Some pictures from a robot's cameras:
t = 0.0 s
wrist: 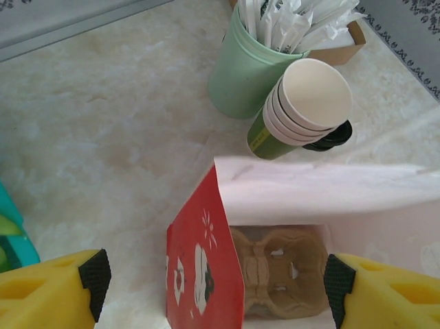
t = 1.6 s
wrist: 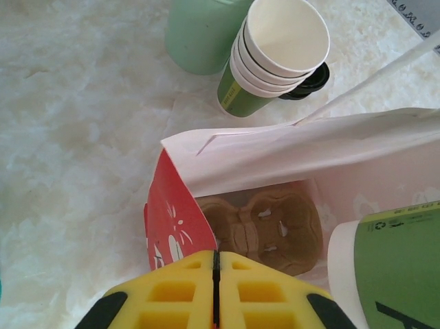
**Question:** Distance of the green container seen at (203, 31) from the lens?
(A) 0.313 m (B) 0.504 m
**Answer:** A

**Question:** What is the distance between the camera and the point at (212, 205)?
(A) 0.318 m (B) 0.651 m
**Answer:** A

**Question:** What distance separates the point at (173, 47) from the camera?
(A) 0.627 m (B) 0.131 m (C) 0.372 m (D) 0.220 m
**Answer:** C

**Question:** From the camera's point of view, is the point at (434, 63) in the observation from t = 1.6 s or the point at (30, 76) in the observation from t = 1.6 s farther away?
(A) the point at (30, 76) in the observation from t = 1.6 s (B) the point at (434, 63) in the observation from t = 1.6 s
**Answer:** B

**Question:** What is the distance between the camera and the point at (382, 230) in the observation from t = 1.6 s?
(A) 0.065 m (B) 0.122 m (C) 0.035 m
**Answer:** B

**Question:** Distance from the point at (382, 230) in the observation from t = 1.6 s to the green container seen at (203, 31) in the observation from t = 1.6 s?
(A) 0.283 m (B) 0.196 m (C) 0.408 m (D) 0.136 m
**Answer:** A

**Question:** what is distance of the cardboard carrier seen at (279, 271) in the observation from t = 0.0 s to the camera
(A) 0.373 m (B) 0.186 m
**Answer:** A

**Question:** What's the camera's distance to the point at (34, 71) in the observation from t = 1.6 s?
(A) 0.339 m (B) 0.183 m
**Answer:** A

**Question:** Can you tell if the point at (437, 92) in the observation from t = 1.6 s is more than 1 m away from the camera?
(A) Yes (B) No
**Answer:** B

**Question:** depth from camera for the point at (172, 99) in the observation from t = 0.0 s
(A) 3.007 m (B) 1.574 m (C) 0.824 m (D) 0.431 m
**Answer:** D

